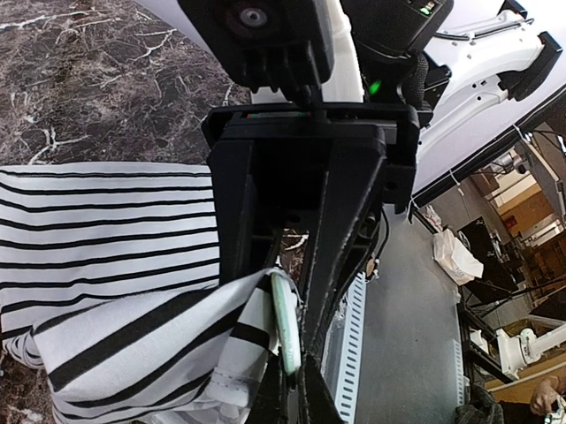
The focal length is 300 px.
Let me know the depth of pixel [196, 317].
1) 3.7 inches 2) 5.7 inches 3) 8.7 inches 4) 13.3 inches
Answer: 1) 3.7 inches
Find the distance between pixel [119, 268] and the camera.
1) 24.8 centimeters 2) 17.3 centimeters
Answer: 1) 24.8 centimeters
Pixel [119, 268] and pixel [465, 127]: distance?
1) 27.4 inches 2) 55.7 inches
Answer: 1) 27.4 inches
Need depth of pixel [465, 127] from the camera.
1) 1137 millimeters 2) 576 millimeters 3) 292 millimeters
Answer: 2) 576 millimeters
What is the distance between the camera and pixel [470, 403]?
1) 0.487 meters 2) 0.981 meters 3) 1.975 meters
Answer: 1) 0.487 meters
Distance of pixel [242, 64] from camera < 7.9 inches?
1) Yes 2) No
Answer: 1) Yes
